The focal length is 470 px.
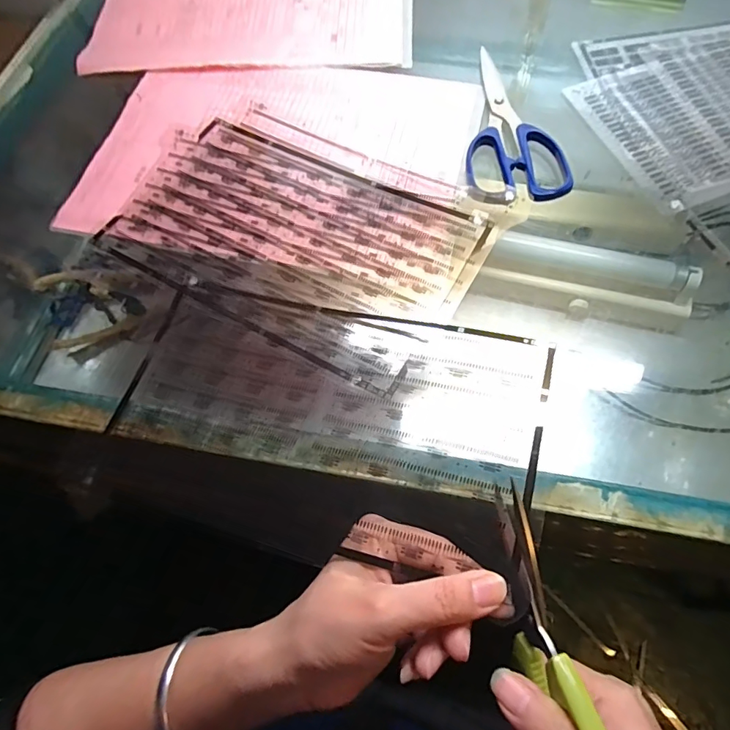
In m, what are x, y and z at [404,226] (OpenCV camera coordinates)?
(0.031, -0.102, 0.351)

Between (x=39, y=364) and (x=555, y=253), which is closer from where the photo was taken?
(x=555, y=253)

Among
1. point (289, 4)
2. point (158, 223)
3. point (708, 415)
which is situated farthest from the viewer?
point (289, 4)

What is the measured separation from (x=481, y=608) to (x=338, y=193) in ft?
0.999

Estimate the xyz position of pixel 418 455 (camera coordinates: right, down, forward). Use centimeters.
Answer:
(3.0, 5.0, 25.4)

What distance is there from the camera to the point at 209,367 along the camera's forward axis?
0.320 meters

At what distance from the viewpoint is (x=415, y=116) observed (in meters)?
0.401

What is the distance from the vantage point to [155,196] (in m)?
0.393

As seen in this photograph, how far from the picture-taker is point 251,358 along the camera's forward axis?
31.9cm

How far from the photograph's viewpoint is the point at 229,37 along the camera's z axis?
472 mm

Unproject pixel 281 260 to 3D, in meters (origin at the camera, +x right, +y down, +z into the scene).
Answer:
(-0.059, -0.075, 0.354)

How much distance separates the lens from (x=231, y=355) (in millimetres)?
322

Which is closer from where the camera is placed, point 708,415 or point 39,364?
point 708,415

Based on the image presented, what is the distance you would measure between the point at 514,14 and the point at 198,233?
1.776ft

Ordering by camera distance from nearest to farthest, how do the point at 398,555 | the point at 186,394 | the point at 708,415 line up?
the point at 398,555 → the point at 186,394 → the point at 708,415

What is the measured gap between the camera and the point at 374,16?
1.530 ft

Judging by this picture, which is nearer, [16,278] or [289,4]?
[289,4]

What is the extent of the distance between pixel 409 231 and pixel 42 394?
272 mm

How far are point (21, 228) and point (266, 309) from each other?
0.366 metres

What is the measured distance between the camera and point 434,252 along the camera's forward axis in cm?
33.8

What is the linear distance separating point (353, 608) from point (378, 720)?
0.668ft

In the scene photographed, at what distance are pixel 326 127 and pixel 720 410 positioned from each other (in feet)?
1.484

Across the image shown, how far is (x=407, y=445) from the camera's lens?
25.9 cm
